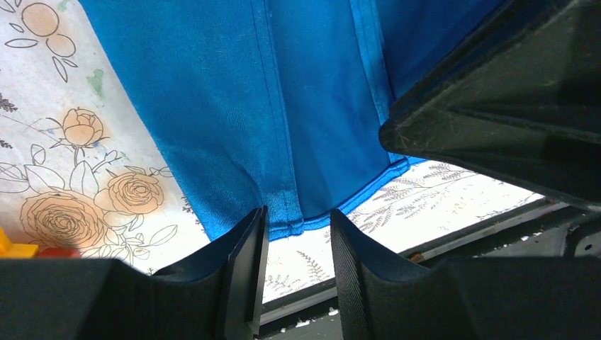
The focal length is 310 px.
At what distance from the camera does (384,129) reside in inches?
5.09

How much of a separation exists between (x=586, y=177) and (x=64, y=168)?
0.692 feet

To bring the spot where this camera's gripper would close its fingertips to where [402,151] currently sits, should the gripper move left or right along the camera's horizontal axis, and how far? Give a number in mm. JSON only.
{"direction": "right", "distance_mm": 46}

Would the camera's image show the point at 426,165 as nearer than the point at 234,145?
No

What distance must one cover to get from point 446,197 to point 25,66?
0.227 metres

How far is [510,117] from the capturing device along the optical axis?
9.7cm

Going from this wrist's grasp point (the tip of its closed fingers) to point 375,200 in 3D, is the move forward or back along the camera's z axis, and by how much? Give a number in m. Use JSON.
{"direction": "forward", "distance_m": 0.039}

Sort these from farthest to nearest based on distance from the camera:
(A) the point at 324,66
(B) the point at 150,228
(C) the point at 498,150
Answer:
(B) the point at 150,228, (A) the point at 324,66, (C) the point at 498,150

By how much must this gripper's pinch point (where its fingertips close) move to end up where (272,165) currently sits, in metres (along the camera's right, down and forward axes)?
(-0.012, -0.023, 0.001)

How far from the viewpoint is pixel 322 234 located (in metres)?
0.194

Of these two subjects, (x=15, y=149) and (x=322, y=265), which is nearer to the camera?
(x=15, y=149)

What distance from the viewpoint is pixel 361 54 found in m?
0.132

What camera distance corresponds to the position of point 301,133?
0.146 metres

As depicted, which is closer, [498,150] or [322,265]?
[498,150]

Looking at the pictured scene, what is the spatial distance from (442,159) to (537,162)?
0.102ft

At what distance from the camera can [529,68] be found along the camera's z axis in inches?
3.43

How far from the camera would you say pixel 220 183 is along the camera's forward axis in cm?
15.2

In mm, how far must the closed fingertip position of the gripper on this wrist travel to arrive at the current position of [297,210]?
15

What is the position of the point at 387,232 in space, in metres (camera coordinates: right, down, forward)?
(0.057, 0.040, 0.204)

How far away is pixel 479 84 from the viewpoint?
0.319 ft

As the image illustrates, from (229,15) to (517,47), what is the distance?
0.320ft

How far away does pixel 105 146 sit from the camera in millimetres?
143

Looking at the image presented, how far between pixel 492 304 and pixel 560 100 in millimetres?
90

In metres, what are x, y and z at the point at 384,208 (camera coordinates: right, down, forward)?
(0.052, 0.022, 0.193)

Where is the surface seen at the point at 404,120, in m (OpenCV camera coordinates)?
(0.040, -0.021, 0.120)

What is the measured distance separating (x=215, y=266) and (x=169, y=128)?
0.085 meters

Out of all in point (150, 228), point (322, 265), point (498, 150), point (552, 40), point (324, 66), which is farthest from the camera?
point (322, 265)
